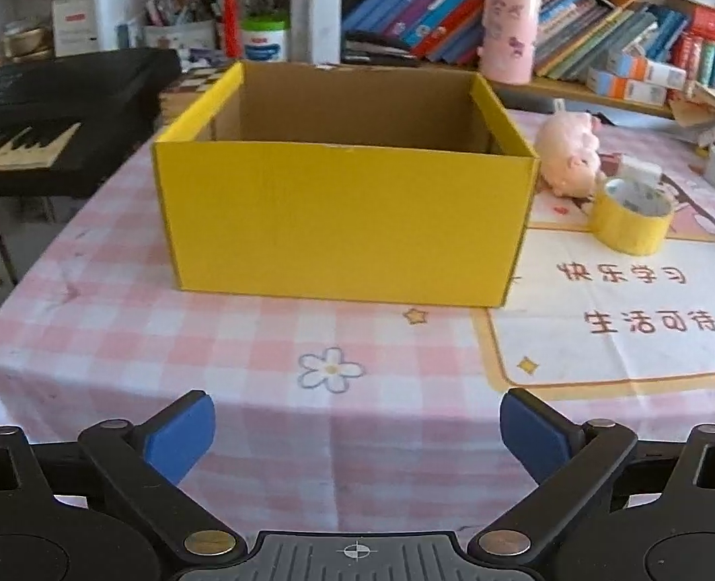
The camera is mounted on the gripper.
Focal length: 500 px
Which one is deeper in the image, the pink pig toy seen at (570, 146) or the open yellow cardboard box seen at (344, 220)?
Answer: pink pig toy
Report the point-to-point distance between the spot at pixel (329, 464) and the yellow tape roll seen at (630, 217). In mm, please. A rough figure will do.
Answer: 324
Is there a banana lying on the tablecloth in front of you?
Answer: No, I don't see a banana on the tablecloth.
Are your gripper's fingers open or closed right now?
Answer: Open
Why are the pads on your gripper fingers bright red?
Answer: They're blue, not red.
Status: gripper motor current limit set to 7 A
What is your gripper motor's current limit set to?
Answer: It's set to 7 A.
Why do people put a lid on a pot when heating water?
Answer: A lid traps heat and steam, so the water boils faster.
